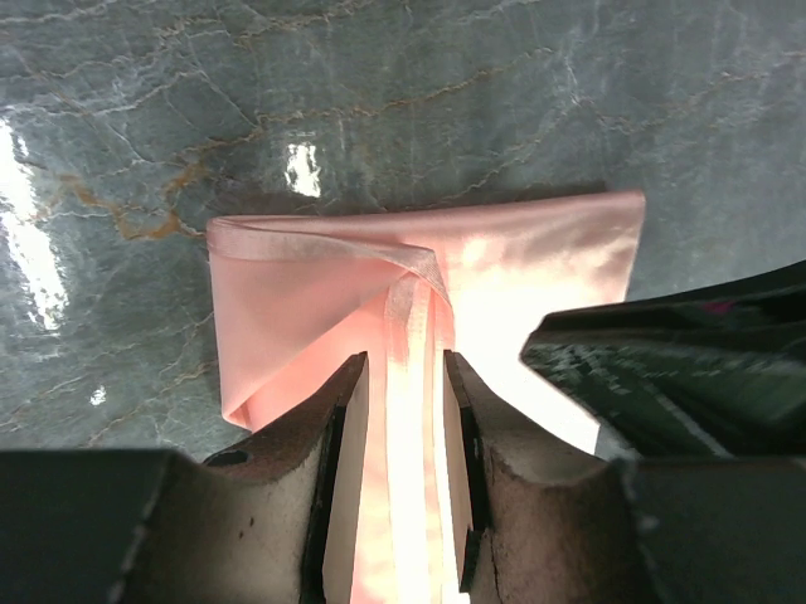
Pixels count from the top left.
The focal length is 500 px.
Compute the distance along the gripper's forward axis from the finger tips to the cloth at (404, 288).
3.6 cm more.

